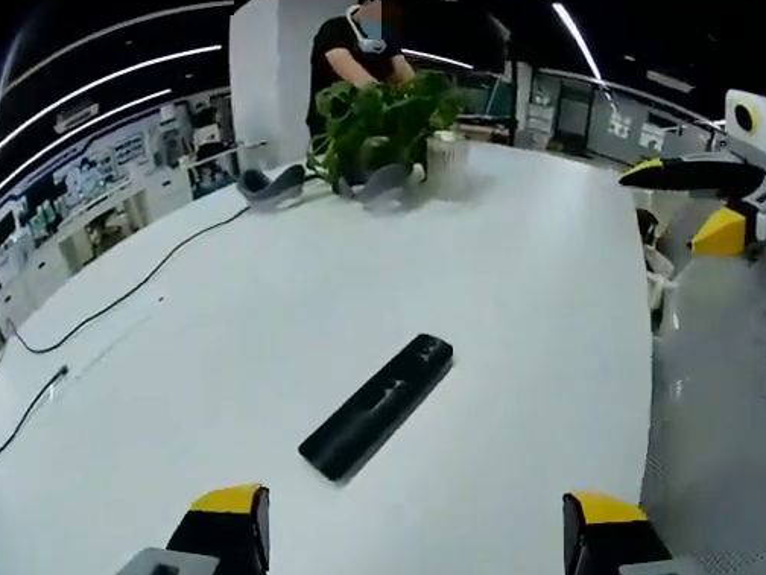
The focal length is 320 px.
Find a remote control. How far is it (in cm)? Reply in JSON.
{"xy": [379, 408], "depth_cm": 23.0}
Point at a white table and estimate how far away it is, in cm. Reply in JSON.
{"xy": [526, 292], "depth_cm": 36.3}
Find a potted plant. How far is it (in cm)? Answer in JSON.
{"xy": [376, 125], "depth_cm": 52.7}
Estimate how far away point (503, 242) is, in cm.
46.2
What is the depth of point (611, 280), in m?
0.397
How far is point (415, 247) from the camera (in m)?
0.442
